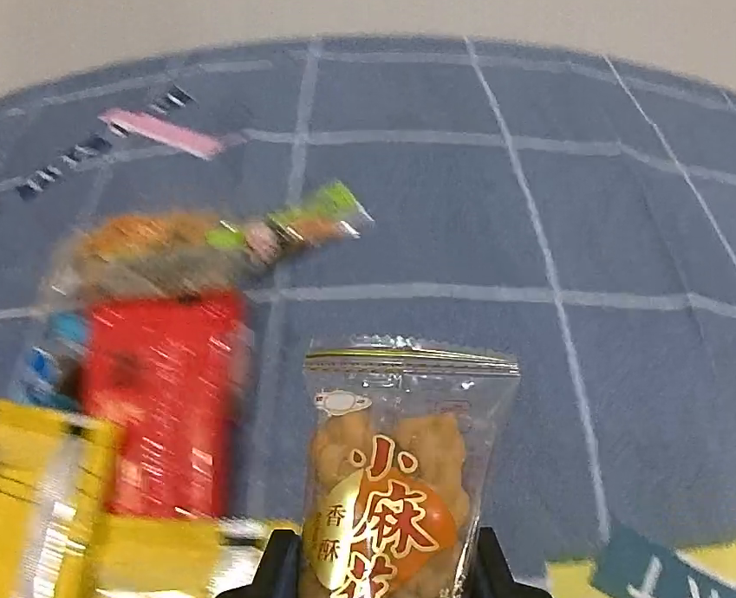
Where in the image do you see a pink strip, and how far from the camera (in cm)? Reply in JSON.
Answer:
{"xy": [160, 132], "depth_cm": 33.5}

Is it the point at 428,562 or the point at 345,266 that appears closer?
the point at 428,562

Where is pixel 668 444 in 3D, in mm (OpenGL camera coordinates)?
(122, -54, -186)

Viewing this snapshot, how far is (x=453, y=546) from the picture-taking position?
0.099 meters

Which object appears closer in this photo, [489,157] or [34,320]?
[34,320]

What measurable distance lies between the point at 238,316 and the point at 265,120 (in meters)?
0.195

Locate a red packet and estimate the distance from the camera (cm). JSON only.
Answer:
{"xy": [165, 409], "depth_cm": 16.6}

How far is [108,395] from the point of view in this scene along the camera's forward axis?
0.168 metres

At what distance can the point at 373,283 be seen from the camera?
0.239 metres

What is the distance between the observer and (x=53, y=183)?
0.310 m

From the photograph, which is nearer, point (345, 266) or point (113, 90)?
point (345, 266)

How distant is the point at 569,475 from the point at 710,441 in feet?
0.231

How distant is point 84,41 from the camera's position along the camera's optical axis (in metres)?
0.412

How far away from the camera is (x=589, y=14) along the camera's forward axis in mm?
395

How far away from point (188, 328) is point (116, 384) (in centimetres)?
3.2

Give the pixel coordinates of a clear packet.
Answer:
(178, 244)

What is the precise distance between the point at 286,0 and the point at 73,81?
208 millimetres

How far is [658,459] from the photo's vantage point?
0.181 m

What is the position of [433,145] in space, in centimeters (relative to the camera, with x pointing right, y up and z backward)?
(3.8, 9.3, -31.1)

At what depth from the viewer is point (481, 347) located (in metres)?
0.215
